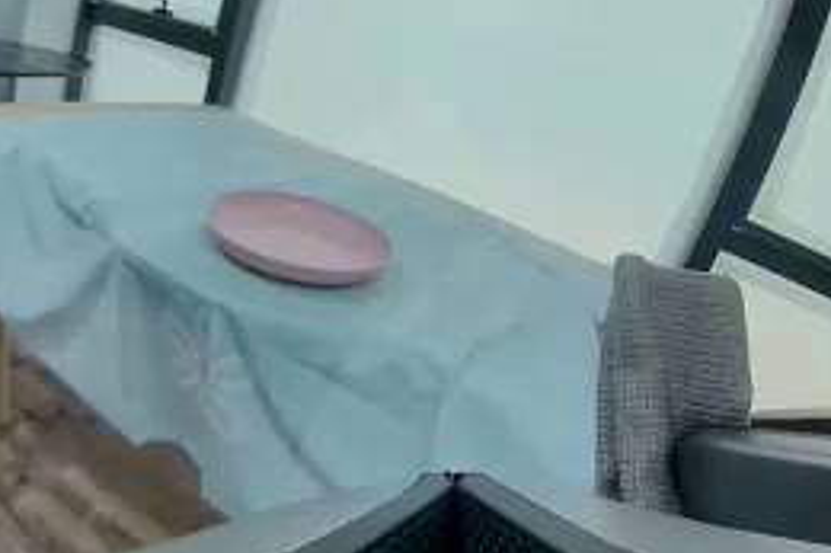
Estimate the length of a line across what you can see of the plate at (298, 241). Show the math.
Actual span ≈ 24.0 cm
Opposite edges: (210, 218), (387, 262)
Span in the image = √((387 - 210)² + (262 - 218)²) = 182 px
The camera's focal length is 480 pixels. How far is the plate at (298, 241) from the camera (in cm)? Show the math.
Depth = focal length × actual span / span in the image = 480 × 24.0 / 182 = 63.3 cm
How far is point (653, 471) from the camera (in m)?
0.126
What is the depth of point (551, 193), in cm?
141.0
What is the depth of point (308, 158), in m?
1.079
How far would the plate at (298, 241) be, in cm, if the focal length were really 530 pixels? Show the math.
Depth = focal length × actual span / span in the image = 530 × 24.0 / 182 = 69.9 cm
